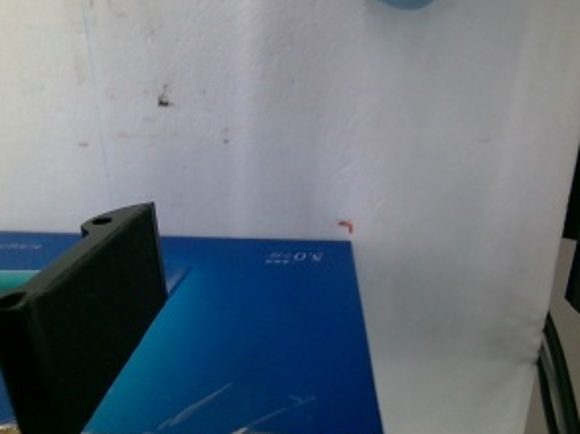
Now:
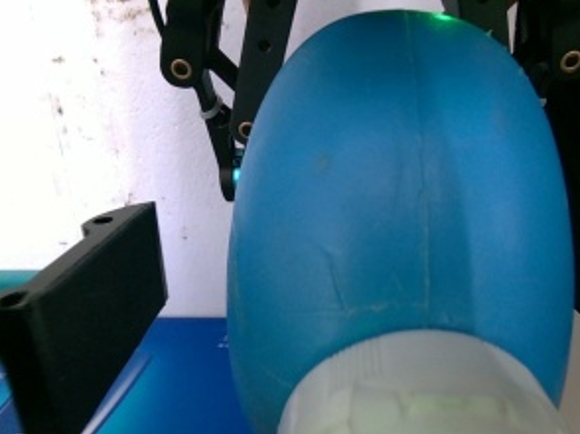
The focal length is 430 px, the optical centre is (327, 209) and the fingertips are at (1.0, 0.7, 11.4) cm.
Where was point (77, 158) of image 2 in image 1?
[105, 39]
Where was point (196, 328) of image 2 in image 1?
[237, 246]
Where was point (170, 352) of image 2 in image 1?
[211, 265]
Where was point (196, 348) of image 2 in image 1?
[240, 263]
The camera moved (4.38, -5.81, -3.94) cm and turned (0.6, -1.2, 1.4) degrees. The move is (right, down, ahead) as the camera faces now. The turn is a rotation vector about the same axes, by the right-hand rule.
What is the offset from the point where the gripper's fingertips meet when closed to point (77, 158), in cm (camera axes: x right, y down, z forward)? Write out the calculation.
Match in image 1: (105, 39)
Lens distortion: small
Corrected for the turn = (105, 39) rotated by (-0.6, 1.2, -1.4) degrees = (113, 51)
Parallax in y = 51 - 158 = -107 px
Pixels from centre = 51 - 209 = -158 px
Depth = (focal length * move down - pixels from centre * move ahead) / parallax = (430 * (-5.81) - (-158) * (-3.94)) / (-107) = (-2498.3 - 622.52) / (-107) = -3120.82 / (-107) = 29.2 cm
Right of the camera = (x - centre x) * depth / focal length = (77 - 327) * 29.2 / 430 = -17.0 cm
Down from the camera = (y - centre y) * depth / focal length = (158 - 209) * 29.2 / 430 = -3.5 cm
From the fingertips = (right, down, depth) - fingertips = (-17.0, -3.5, 29.2) - (1.0, 0.7, 11.4) = (-18.0, -4.2, 17.8) cm
Between the fingers? no
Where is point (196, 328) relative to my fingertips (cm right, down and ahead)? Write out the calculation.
Match in image 1: (237, 246)
Lens distortion: small
Corrected for the turn = (237, 246) rotated by (-0.6, 1.2, -1.4) degrees = (247, 252)
Parallax in y = 252 - 328 = -76 px
Pixels from centre = 252 - 209 = 43 px
Depth = (focal length * move down - pixels from centre * move ahead) / parallax = (430 * (-5.81) - 43 * (-3.94)) / (-76) = (-2498.3 - (-169.42)) / (-76) = -2328.88 / (-76) = 30.6 cm
Right of the camera ~ -9.5 cm
Down from the camera ~ 8.6 cm
From the fingertips = (right, down, depth) - fingertips = (-9.5, 8.6, 30.6) - (1.0, 0.7, 11.4) = (-10.5, 7.9, 19.2) cm
Between the fingers? no
